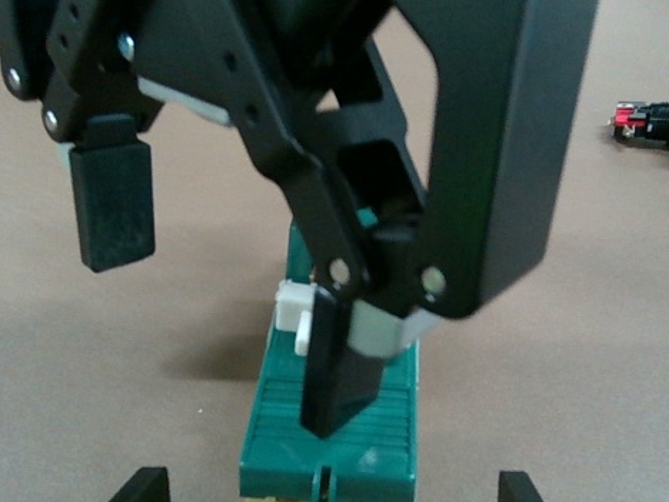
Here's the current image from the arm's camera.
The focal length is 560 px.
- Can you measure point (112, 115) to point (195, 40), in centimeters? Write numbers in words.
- Five centimetres.
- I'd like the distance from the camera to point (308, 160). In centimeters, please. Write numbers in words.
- Ten centimetres.
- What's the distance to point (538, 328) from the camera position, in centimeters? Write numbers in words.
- Twenty-one centimetres.
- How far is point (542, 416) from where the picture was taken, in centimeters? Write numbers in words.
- Seventeen centimetres.
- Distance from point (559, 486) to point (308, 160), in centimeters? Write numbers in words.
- Twelve centimetres.
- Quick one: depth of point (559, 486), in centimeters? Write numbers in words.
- Fifteen centimetres.
